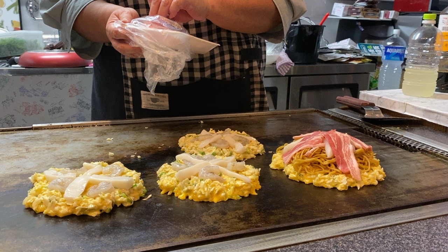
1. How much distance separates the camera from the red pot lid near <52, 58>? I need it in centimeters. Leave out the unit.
177.5
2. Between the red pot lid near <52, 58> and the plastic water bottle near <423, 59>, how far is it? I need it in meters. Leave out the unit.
1.169
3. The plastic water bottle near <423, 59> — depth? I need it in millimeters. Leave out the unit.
1533
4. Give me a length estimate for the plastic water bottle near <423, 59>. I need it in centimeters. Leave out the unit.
23.6
